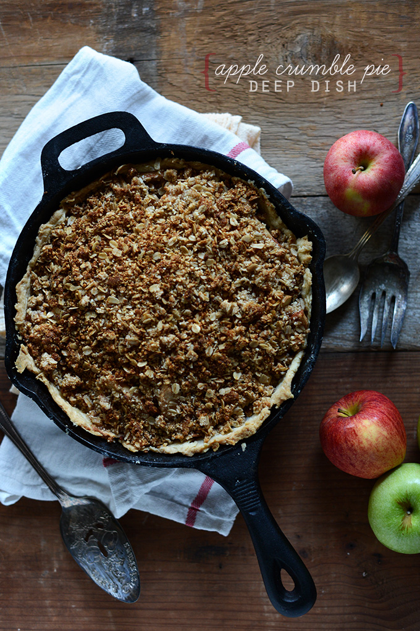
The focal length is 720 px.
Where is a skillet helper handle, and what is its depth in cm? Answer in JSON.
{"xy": [85, 132], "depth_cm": 59.4}
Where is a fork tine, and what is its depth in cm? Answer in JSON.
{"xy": [398, 317], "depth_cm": 67.7}
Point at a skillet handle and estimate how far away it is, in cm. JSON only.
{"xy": [264, 530], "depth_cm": 57.4}
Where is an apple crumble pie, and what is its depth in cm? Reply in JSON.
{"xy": [167, 306], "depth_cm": 58.0}
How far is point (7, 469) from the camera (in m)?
0.68
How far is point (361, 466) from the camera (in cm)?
64.1
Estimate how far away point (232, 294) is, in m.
0.59
